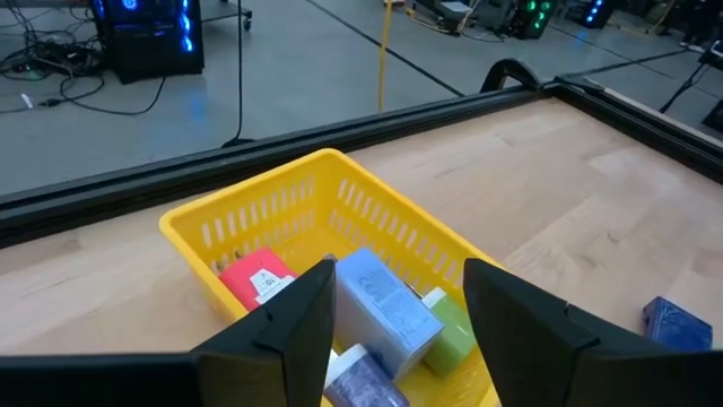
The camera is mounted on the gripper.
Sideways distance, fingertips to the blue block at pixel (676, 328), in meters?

About 0.191 m to the right.

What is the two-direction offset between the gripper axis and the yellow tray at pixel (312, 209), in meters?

Shift 0.045 m to the left and 0.028 m down.

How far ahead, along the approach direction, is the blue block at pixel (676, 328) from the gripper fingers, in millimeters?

Around 98 mm forward.

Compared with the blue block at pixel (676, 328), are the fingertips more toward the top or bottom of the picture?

The fingertips are nearer the top of the picture than the blue block at pixel (676, 328).

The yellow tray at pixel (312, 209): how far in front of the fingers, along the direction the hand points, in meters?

0.129 m ahead.

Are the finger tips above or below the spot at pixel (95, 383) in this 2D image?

The finger tips appear above the spot at pixel (95, 383) in the 2D image.

